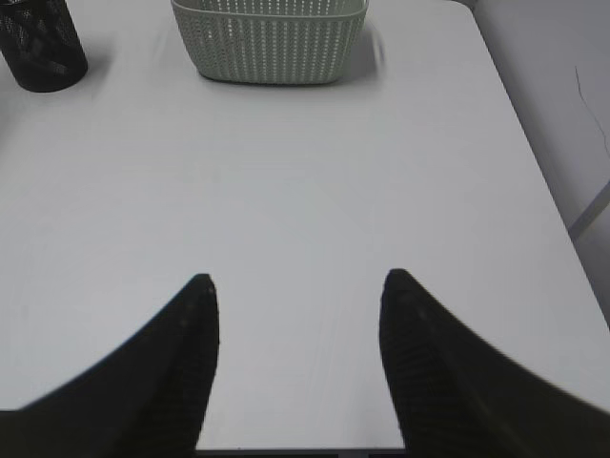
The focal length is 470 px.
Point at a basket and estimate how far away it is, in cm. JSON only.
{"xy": [263, 42], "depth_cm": 46.1}
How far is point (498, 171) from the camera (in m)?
0.45
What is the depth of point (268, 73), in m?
0.50
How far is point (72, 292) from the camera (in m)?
0.35
